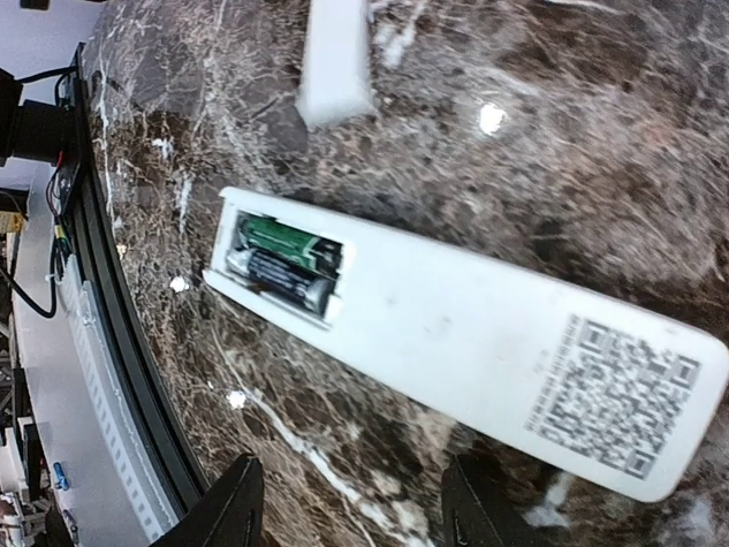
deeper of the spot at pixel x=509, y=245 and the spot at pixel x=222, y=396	spot at pixel x=222, y=396
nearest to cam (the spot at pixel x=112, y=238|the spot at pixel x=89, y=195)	spot at pixel x=112, y=238
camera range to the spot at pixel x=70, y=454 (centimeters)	31.9
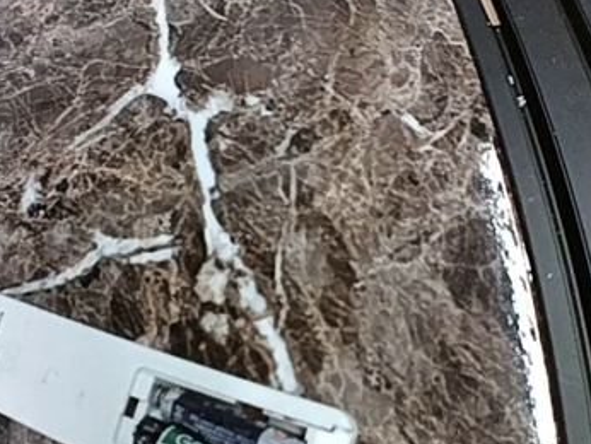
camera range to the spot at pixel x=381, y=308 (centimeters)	17.0
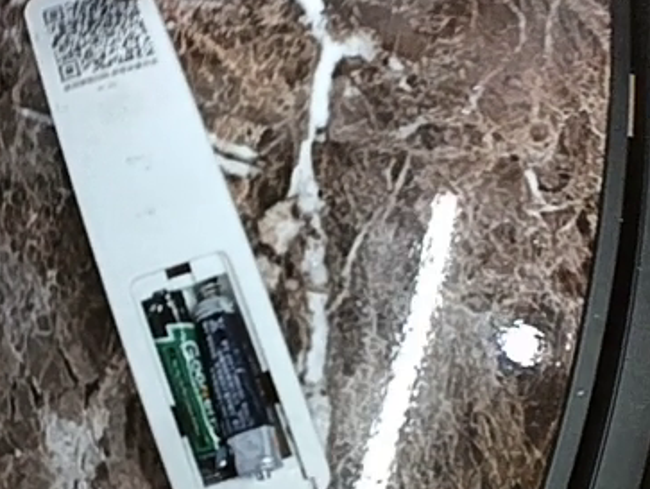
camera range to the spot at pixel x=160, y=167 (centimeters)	14.2
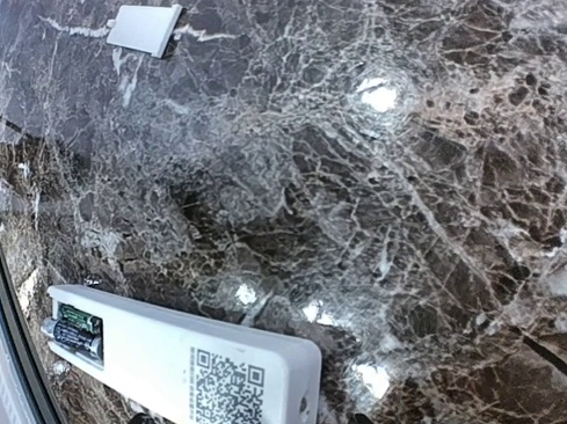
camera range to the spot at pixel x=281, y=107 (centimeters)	12.8
